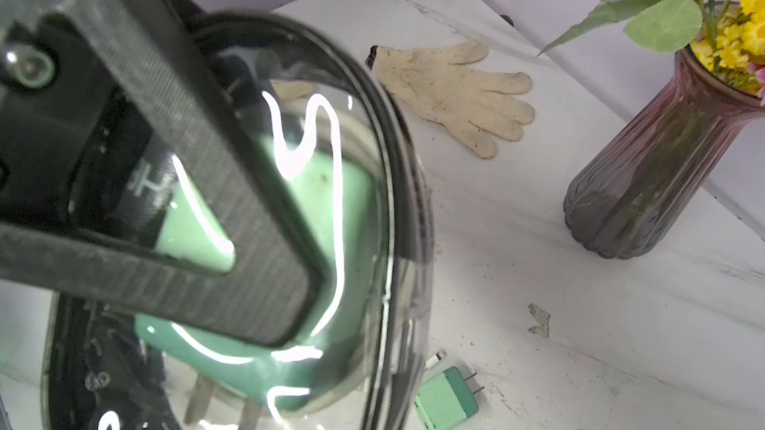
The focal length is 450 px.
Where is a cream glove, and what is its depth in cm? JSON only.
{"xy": [460, 97], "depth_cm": 55.9}
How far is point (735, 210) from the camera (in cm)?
53.8
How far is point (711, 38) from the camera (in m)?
0.307
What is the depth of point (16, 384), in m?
0.387
